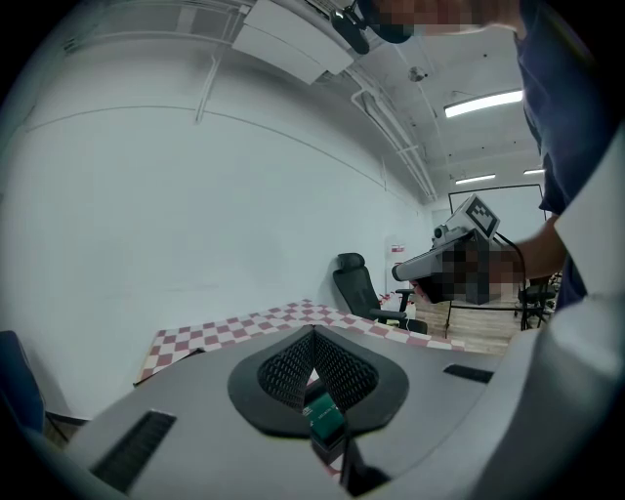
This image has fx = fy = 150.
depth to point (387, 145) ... 2.65m.
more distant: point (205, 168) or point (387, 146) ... Point (387, 146).
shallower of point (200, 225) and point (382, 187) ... Point (200, 225).
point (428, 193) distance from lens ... 3.59m.
